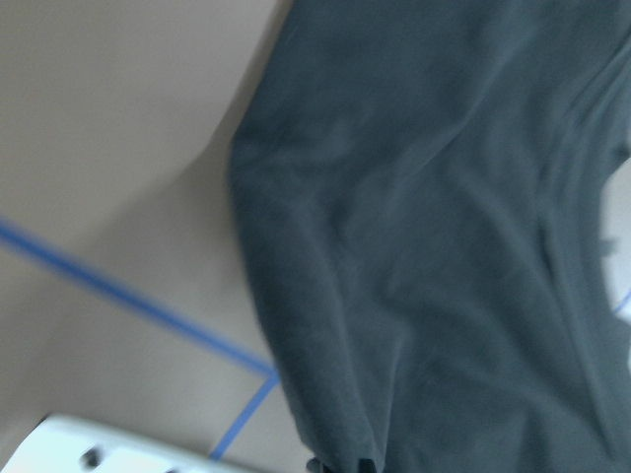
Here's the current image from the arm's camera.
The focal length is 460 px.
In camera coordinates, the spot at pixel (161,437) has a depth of 308 millimeters.
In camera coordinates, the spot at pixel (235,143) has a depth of 258 millimeters.
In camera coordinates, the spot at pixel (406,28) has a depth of 288 millimeters.
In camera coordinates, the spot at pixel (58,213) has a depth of 232 millimeters.
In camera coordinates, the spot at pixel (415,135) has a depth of 316 millimeters.
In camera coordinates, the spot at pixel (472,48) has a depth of 311 millimeters.
